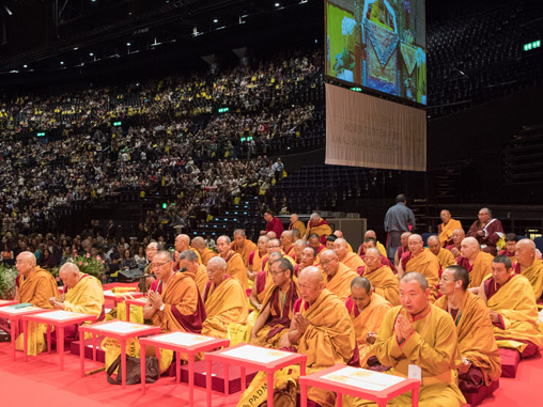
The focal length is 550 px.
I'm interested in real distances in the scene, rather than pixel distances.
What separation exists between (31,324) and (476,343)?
5345 millimetres

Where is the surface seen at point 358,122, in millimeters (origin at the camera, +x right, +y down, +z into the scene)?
(1920, -1791, 12131)

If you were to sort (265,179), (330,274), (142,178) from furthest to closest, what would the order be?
(142,178)
(265,179)
(330,274)

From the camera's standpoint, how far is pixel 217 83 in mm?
26440

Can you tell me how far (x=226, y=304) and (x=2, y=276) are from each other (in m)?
5.17

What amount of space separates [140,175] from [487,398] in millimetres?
19889

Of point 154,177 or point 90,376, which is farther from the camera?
point 154,177

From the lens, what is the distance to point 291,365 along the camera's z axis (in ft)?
15.6

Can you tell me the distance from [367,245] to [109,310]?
447 centimetres

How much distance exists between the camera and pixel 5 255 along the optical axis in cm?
1306

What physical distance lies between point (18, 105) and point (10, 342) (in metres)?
29.1

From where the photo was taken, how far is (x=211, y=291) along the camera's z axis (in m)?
6.56

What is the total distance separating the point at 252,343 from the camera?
5.74m

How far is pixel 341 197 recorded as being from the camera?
17801 mm

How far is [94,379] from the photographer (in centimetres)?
586

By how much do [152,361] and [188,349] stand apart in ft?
4.03

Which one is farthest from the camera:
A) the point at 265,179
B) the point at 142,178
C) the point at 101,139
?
the point at 101,139

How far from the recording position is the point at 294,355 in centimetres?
447

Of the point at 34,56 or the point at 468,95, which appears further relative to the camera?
the point at 34,56

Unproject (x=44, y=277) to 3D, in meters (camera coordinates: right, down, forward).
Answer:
(-3.15, 1.02, 7.52)

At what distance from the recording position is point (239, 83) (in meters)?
25.7

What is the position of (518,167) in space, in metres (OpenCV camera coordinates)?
(6.91, -1.01, 15.44)
